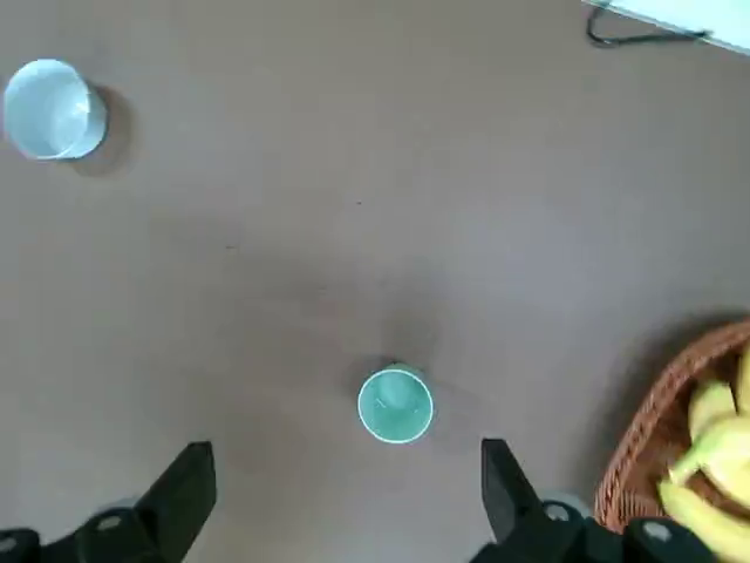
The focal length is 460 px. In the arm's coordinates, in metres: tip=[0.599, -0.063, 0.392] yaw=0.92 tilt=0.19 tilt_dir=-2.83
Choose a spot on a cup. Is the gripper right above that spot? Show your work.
Cup: at (396, 406)
Spot straight below the gripper: (421, 325)
Offset right in the image ≈ -0.028 m
Offset up in the image ≈ -0.092 m
Image right, in the arm's axes = (cos(yaw), sin(yaw)) = (cos(0.92), sin(0.92)) = (0.606, 0.796)
Image up, in the arm's axes = (-sin(yaw), cos(yaw)) = (-0.796, 0.606)
Move = offset right × image right + offset up × image up = -0.028 × (0.606, 0.796) + (-0.092) × (-0.796, 0.606) = (0.056, -0.078) m
Goal = tip + move = (0.599, -0.063) + (0.056, -0.078) = (0.655, -0.141) m
Length of the move = √(0.056² + (-0.078)²) = 0.096 m
Lined up (within 0.02 m)? 0.096 ≥ 0.02, so no
